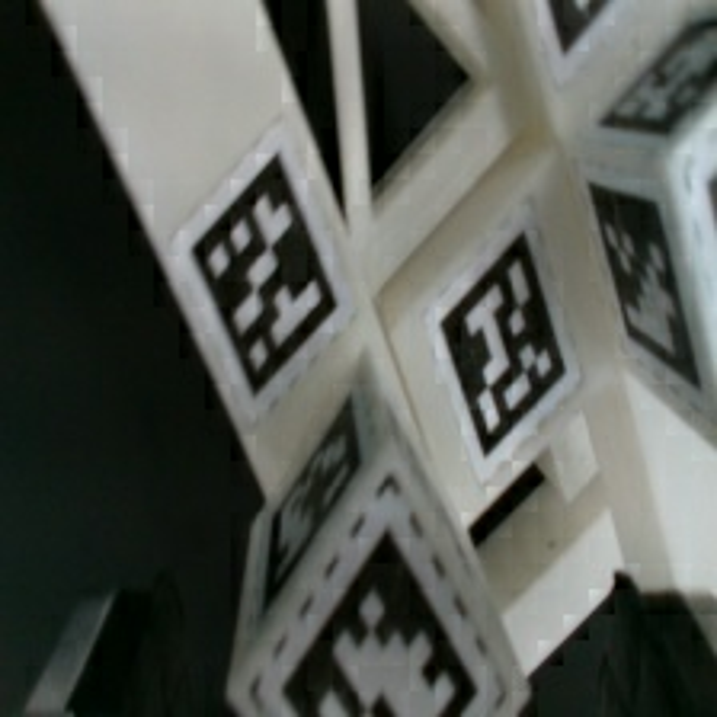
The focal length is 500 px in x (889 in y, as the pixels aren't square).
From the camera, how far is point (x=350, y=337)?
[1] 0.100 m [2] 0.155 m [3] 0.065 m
1
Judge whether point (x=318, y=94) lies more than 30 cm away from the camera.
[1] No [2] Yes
1
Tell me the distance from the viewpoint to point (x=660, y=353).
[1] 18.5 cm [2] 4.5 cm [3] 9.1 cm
3
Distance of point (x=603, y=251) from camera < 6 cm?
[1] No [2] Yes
1
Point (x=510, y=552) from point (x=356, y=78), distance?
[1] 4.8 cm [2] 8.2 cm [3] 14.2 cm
3
